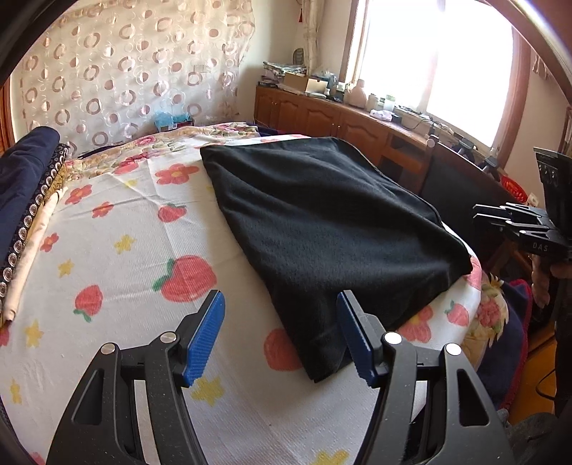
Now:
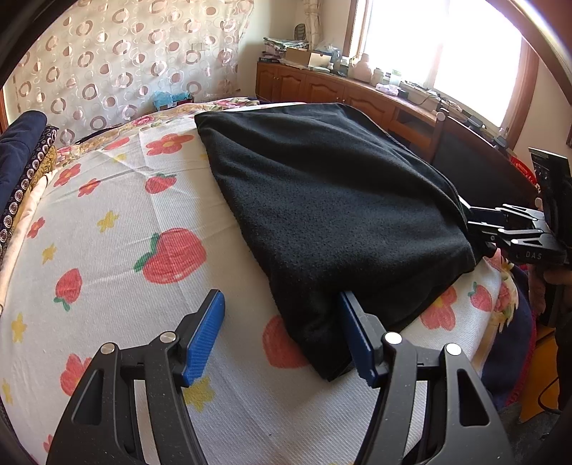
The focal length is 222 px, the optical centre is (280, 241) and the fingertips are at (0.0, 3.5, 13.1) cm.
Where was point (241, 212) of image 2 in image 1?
[246, 241]
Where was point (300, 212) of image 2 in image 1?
[296, 243]
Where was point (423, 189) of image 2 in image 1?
[406, 219]
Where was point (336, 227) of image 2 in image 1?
[326, 254]
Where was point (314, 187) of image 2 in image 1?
[308, 221]
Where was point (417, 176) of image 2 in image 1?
[399, 208]
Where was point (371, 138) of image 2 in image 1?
[360, 174]
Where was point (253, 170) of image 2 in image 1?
[255, 205]
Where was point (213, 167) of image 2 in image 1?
[219, 201]
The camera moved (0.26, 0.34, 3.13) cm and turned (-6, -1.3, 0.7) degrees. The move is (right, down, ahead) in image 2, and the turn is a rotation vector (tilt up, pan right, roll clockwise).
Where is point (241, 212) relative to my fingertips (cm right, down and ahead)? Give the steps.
Same point in image 1: (246, 241)
Lens distortion: small
Corrected for the turn = (246, 241) rotated by (6, 1.3, -0.7) degrees = (251, 218)
Shift in x = 251 - 241 = 10 px
Pixels from centre = 251 - 280 = -29 px
Depth = (focal length * move right - pixels from centre * move ahead) / shift = (222 * 0.26 - (-29) * 3.13) / 10 = (57.72 - (-90.77)) / 10 = 148.49 / 10 = 14.8 cm
Right of the camera = (x - centre x) * depth / focal length = (241 - 280) * 14.8 / 222 = -2.6 cm
Down from the camera = (y - centre y) * depth / focal length = (212 - 241) * 14.8 / 222 = -1.9 cm
From the fingertips = (right, down, depth) - fingertips = (-2.6, -1.9, 14.8) - (0.0, 3.5, 13.1) = (-2.6, -5.4, 1.7) cm
Between the fingers? no
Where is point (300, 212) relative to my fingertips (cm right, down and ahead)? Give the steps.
Same point in image 1: (296, 243)
Lens distortion: small
Corrected for the turn = (296, 243) rotated by (6, 1.3, -0.7) degrees = (301, 219)
Shift in y = 219 - 212 = 7 px, too small to triangulate
Estimated depth: about 15.2 cm
Right of the camera = (x - centre x) * depth / focal length = (300 - 280) * 15.2 / 222 = 1.4 cm
Down from the camera = (y - centre y) * depth / focal length = (212 - 241) * 15.2 / 222 = -2.0 cm
From the fingertips = (right, down, depth) - fingertips = (1.4, -2.0, 15.2) - (0.0, 3.5, 13.1) = (1.4, -5.5, 2.1) cm
Between the fingers? no
